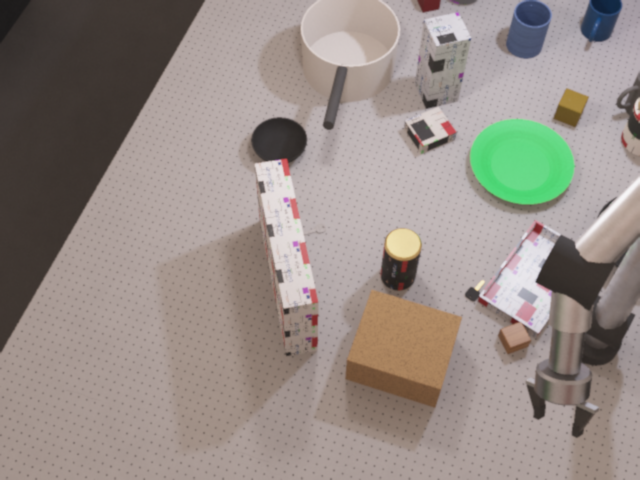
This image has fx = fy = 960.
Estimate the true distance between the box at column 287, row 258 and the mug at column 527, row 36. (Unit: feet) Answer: 2.6 feet.
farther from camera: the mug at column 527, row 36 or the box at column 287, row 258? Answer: The mug.
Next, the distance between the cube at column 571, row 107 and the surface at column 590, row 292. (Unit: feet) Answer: 2.9 feet.
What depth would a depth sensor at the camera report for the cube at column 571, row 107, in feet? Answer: 6.3 feet.
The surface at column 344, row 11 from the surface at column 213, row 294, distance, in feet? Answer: 2.3 feet.
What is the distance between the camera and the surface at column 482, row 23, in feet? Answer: 6.9 feet.
